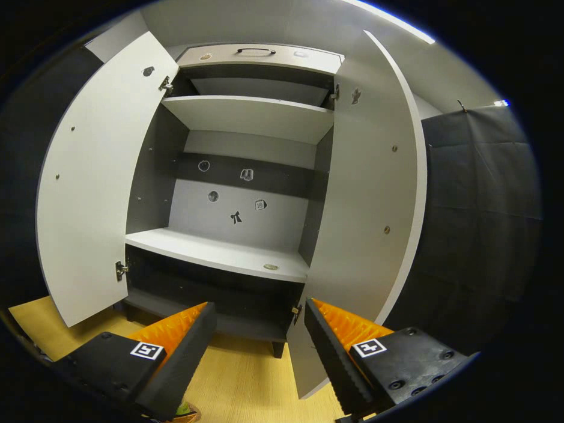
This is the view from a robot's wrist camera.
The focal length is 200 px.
Input: Compute the depth difference, the cabinet at x=238, y=176 minus the surface at x=121, y=102.
Output: around 42.7 centimeters
Input: How far into the scene is the surface at x=385, y=166, counting from the camera?
Output: around 20.0 centimeters
Input: Pick the farther one: the surface at x=410, y=151 or the surface at x=226, y=357.
Output: the surface at x=226, y=357
Input: distance the surface at x=226, y=357 and the cabinet at x=238, y=176
Output: around 68.5 centimeters
Input: Distance of the surface at x=320, y=101 from the lens?
Output: around 59.6 centimeters
Input: How far does the camera sit from the surface at x=242, y=219?
Output: around 66.7 centimeters
Input: What's the range from the camera to the surface at x=371, y=333?
Output: around 8.2 centimeters
